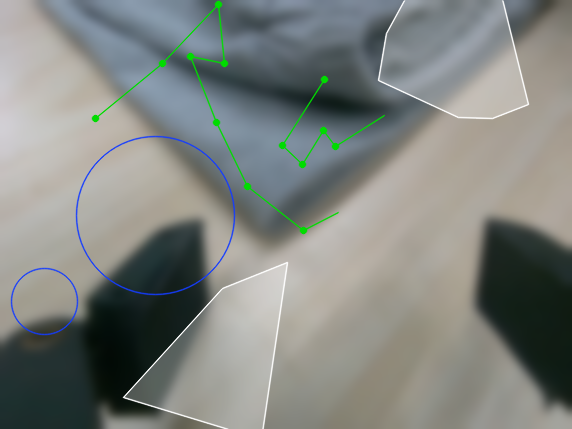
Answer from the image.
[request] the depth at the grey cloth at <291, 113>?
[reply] 14.1cm
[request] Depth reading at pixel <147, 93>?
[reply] 14.8cm
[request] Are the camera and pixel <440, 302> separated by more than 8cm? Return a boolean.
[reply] true
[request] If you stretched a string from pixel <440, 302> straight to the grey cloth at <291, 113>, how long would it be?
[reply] 8.1cm
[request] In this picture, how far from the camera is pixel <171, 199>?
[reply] 13.1cm
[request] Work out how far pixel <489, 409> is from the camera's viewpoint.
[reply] 10.3cm
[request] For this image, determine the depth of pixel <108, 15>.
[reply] 16.1cm
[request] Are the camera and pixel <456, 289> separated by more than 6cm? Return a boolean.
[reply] true
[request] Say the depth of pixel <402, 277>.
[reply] 12.1cm
